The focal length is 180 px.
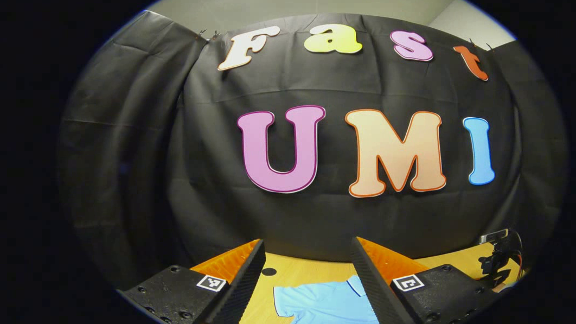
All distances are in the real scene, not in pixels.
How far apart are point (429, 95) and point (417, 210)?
43.7 centimetres

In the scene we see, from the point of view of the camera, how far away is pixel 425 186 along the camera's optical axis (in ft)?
1.28

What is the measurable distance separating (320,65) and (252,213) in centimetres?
65.0

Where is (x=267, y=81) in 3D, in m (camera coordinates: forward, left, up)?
(0.572, 0.085, 0.333)

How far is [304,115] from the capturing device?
19.42 inches

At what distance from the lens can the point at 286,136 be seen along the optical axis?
1.737 feet

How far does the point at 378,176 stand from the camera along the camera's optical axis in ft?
1.46

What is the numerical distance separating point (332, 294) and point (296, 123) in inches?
22.65

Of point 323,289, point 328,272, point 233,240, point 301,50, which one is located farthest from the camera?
point 233,240

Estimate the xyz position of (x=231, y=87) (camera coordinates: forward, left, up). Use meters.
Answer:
(0.619, 0.236, 0.341)

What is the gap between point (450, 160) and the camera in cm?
34.8

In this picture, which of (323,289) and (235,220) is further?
(235,220)

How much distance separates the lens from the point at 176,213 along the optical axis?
0.66 meters

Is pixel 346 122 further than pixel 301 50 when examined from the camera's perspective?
No

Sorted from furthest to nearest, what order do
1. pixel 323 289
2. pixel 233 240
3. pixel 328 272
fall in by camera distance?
1. pixel 233 240
2. pixel 328 272
3. pixel 323 289

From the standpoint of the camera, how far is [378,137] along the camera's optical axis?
17.27 inches

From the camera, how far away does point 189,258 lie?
0.65 metres

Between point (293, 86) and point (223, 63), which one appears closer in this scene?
point (293, 86)

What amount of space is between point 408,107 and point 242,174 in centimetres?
60.2

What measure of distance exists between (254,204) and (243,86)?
503mm

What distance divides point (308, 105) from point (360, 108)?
16.0 cm

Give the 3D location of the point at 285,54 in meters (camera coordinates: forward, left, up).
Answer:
(0.574, 0.028, 0.490)

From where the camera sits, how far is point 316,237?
0.53m
